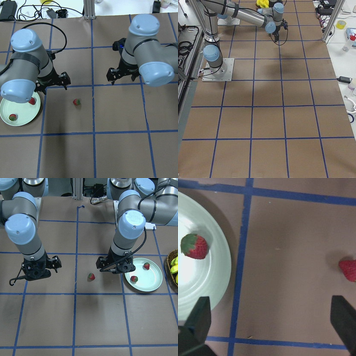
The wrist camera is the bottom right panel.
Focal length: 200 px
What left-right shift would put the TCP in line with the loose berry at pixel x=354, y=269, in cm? Maybe 11.8 cm right.
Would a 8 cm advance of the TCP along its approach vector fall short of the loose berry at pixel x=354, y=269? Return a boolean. True
